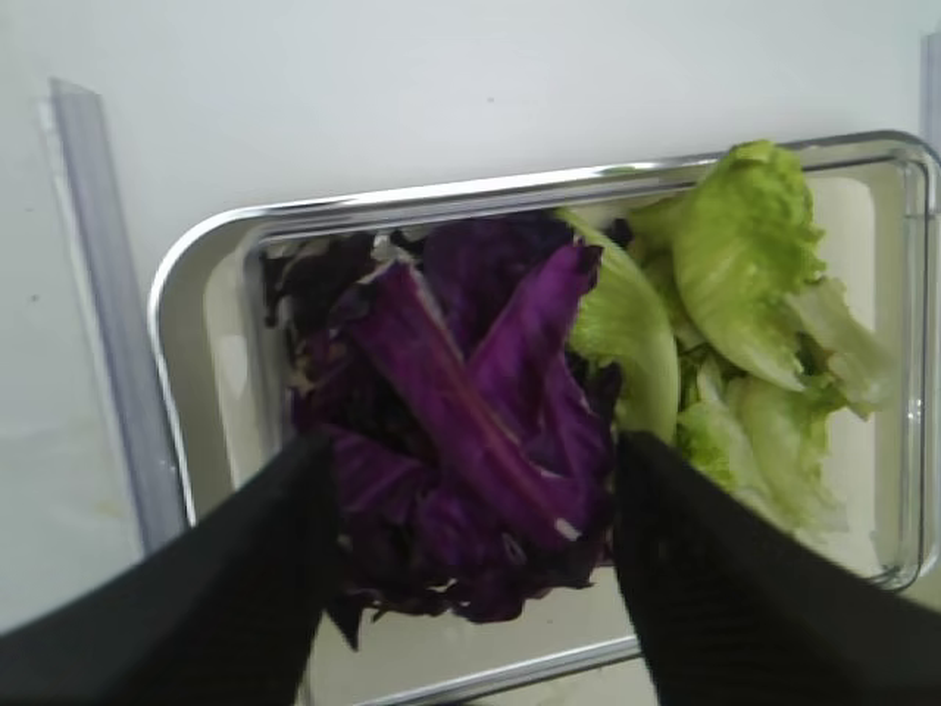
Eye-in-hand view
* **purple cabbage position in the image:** column 471, row 368
